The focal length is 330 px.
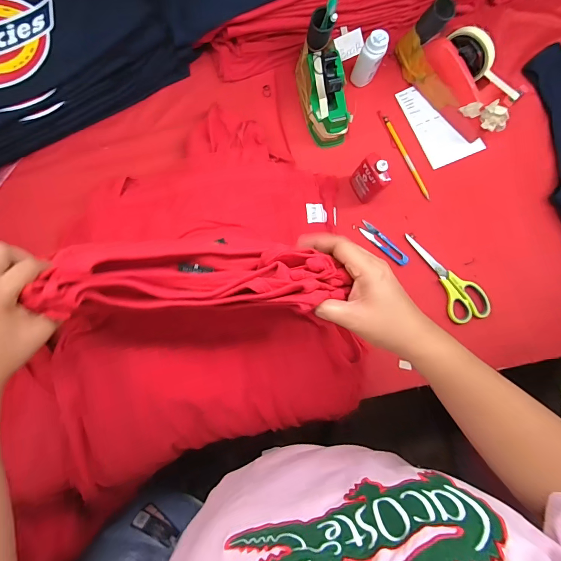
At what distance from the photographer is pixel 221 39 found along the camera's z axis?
577 millimetres

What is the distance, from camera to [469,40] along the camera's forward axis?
54.9 cm

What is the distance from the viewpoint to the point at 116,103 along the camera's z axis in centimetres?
58.8

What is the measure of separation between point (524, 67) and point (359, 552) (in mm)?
841

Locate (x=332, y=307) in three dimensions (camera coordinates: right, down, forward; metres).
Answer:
(0.051, 0.026, 0.355)

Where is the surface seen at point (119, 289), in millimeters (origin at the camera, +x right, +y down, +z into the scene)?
(-173, 9, 341)

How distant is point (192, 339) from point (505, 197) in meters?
0.629

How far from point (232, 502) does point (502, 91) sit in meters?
0.704

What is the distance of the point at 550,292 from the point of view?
649 millimetres

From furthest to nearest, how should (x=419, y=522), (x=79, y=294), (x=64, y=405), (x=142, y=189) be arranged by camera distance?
(x=142, y=189), (x=64, y=405), (x=79, y=294), (x=419, y=522)

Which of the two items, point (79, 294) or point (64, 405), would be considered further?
point (64, 405)

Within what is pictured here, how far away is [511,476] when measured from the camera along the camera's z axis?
0.376 metres

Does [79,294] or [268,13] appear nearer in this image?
[79,294]

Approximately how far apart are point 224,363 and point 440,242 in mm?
445

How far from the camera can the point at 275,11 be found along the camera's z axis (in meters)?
0.545

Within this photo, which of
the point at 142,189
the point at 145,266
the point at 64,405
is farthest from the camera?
the point at 142,189

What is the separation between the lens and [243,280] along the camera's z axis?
0.357 metres

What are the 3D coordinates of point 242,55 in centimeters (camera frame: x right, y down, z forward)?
(-7.6, -43.4, 60.6)

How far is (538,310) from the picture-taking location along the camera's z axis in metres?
0.639

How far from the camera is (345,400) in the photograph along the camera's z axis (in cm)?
55.4

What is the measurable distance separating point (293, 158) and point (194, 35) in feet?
0.886

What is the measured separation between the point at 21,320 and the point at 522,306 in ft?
2.430

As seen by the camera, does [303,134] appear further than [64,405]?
Yes
